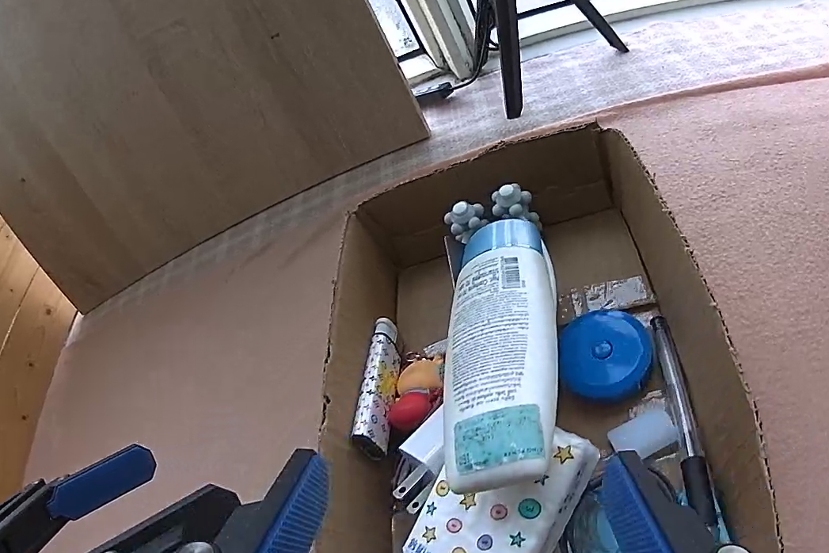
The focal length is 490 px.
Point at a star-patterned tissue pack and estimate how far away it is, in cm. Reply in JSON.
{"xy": [484, 547], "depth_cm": 16.6}
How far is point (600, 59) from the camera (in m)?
0.412
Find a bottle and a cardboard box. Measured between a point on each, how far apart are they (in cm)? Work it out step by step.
Bottle: pixel (502, 332), depth: about 18.7 cm
Cardboard box: pixel (608, 221), depth: about 28.8 cm
Gap across the image: about 10.1 cm
Depth gap = 28.8 - 18.7 = 10.1 cm
Distance = sqrt(gap across the image^2 + depth gap^2) = sqrt(10.1^2 + 10.1^2) = 14.3 cm
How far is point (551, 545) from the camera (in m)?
0.165
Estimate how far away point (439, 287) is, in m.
0.309
